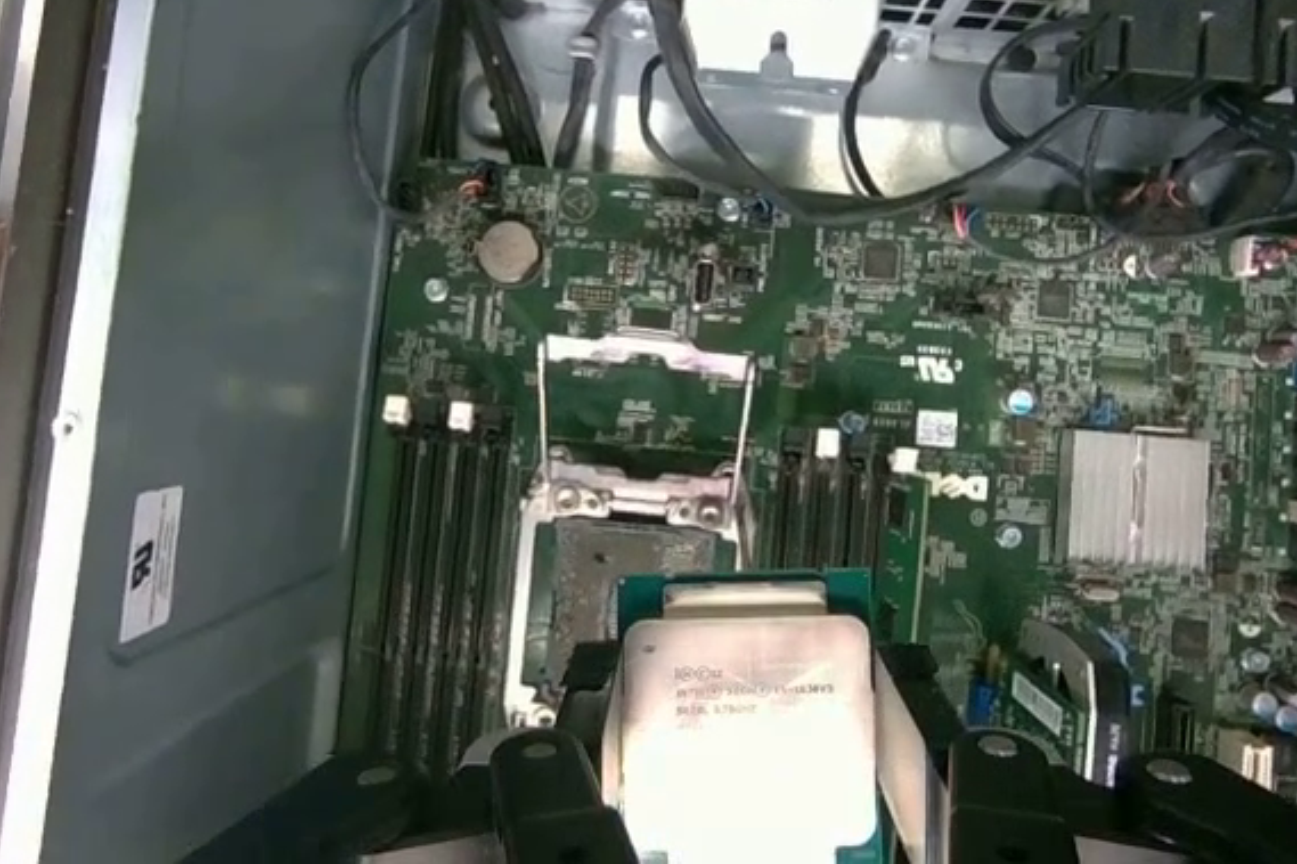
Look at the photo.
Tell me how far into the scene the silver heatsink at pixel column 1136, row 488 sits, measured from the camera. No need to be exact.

28 centimeters.

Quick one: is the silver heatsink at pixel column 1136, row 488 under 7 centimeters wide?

Yes.

